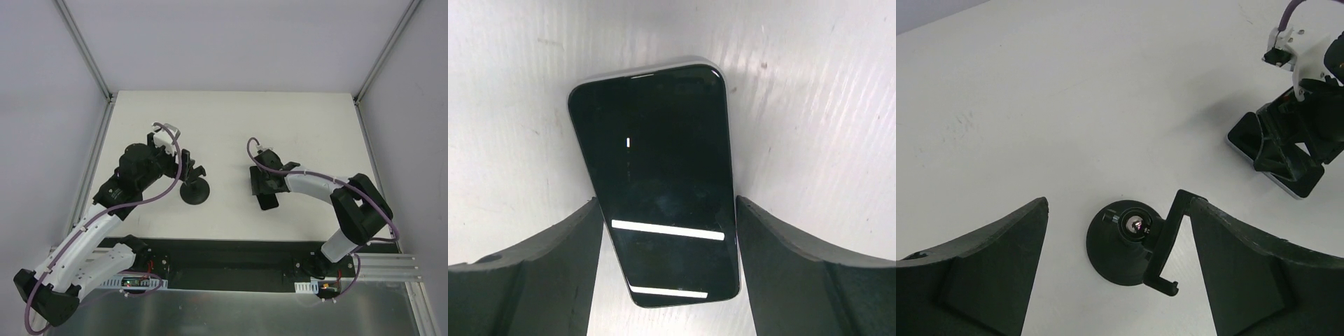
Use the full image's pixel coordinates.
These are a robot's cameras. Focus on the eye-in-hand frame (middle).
Any idea how wide the phone @ (658, 182) is? I need it in centimetres. -> Roughly 7.0 cm
the depth at the phone @ (658, 182)? I need it in centimetres. -> Roughly 13.8 cm
